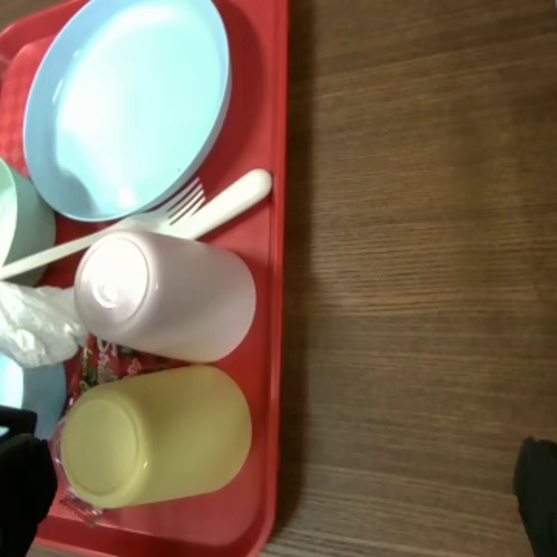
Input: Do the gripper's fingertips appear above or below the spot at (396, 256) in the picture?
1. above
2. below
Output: 2
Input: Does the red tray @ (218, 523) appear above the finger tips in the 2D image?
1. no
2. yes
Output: 1
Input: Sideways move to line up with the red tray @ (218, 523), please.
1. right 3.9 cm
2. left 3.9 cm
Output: 2
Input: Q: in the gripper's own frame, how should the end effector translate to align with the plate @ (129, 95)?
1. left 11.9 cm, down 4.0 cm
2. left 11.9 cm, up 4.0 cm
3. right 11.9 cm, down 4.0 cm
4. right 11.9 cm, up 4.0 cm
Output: 2
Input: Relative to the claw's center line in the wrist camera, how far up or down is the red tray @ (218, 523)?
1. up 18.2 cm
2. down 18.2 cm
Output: 2
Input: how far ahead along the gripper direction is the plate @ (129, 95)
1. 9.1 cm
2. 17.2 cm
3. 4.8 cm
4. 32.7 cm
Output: 4
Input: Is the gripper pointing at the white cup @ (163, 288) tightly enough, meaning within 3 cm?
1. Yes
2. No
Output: 2
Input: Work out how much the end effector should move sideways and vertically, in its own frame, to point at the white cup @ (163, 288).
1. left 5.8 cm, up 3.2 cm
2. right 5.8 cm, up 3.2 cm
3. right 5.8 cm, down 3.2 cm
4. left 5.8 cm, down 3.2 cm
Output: 4
